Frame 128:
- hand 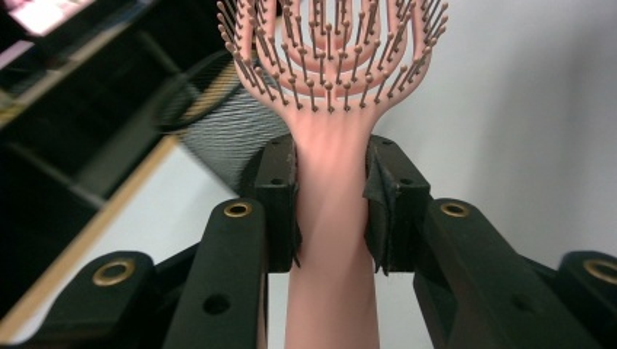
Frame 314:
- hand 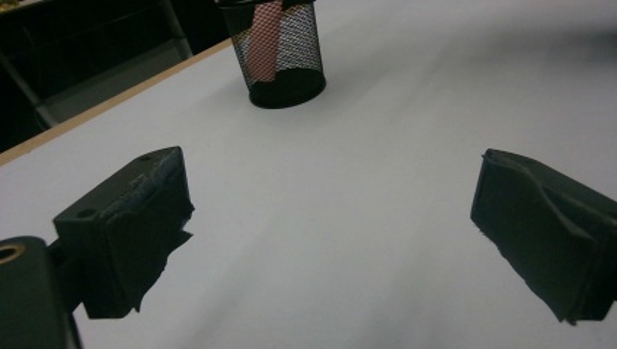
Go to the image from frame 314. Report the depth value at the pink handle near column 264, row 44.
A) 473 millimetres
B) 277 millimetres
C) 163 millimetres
B
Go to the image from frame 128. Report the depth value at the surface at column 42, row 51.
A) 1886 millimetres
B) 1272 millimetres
B
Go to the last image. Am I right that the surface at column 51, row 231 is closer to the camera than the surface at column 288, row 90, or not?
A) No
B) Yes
B
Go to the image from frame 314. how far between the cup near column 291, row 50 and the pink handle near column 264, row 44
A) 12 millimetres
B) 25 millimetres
B
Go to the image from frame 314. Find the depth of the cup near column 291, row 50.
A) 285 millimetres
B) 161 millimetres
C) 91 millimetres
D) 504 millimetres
A
